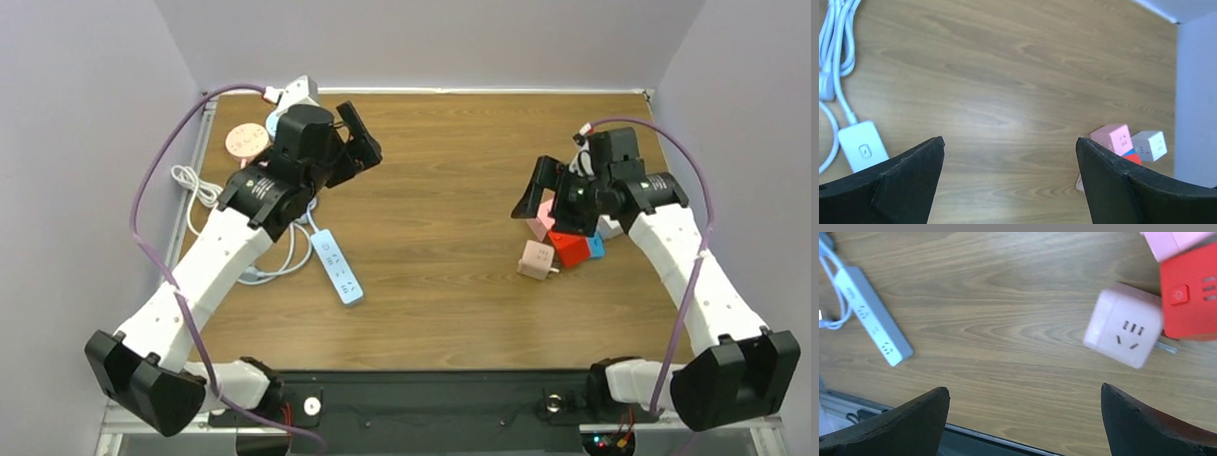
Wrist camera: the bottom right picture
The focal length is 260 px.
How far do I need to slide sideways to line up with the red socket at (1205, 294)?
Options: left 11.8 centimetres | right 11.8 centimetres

right 11.8 centimetres

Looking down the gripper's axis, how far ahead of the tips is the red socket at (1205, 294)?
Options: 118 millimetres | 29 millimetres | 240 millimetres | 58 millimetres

58 millimetres

